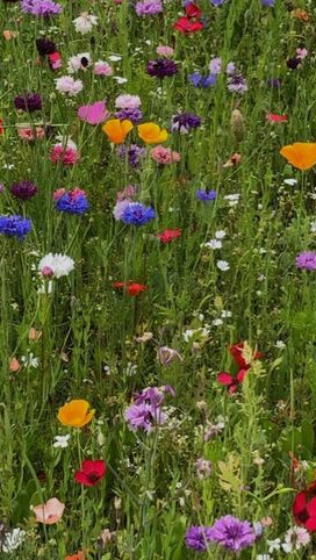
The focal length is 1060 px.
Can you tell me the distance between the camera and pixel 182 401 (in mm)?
2070

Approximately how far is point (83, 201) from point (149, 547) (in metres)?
0.83

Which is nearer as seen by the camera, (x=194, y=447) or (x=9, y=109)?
(x=194, y=447)

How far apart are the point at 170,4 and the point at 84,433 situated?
1.74m

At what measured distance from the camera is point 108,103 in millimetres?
2864

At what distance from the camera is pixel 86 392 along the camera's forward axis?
214 centimetres

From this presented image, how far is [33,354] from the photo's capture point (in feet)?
7.19

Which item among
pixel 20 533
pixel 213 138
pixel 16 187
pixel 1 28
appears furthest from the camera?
pixel 1 28

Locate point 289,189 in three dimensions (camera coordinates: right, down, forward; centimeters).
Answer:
(34, -23, 273)

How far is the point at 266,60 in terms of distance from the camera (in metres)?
3.03

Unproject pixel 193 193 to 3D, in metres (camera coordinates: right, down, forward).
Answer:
(0.08, -0.21, 2.52)

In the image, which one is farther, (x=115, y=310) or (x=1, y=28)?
(x=1, y=28)

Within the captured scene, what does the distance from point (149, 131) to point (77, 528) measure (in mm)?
835

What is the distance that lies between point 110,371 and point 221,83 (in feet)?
3.73

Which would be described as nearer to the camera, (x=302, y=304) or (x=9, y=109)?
(x=302, y=304)

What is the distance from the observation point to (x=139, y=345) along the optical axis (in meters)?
2.24

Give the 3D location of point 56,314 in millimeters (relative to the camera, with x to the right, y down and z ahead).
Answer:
(-221, 74, 2309)

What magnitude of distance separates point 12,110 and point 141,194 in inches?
39.1

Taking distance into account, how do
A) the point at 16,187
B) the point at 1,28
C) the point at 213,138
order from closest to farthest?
the point at 16,187 → the point at 213,138 → the point at 1,28

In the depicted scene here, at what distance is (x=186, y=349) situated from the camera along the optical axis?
7.01 feet

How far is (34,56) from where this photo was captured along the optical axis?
9.87 feet

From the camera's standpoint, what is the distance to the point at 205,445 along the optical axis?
179 centimetres

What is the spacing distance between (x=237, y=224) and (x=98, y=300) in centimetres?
38
